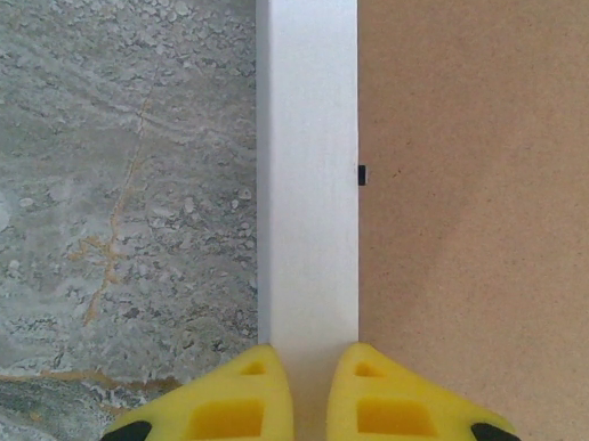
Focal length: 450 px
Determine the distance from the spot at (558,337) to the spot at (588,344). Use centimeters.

1.1 cm

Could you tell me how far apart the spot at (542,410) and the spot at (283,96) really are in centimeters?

11.7 cm

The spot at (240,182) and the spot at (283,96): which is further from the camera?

the spot at (240,182)

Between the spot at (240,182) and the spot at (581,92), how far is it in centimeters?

10.2 cm

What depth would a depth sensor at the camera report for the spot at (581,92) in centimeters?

12.6 cm

